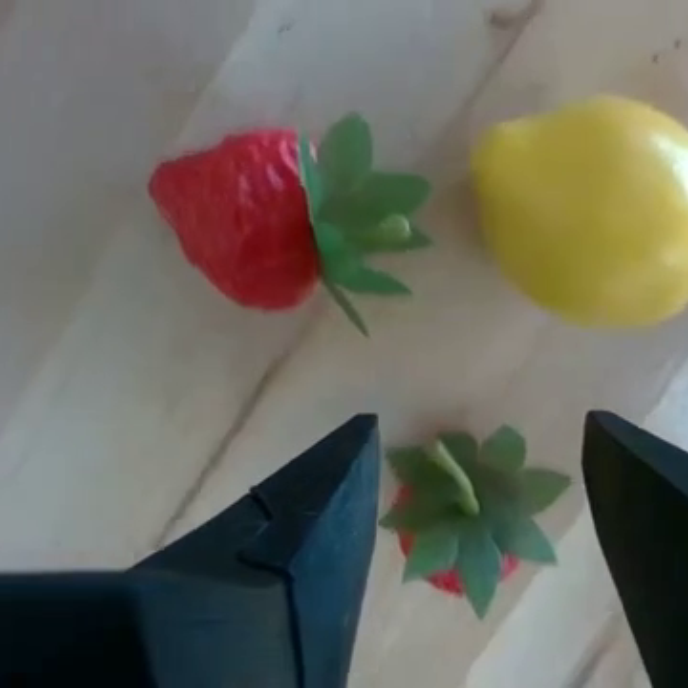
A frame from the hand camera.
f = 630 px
<question>Determine if the lemon @ (x=602, y=207) is positioned left of the end effector.</question>
<answer>Nope</answer>
<question>Quick one: fingertip distance to the strawberry @ (x=471, y=497) (inches)? Roughly is fine.</question>
<answer>1</answer>
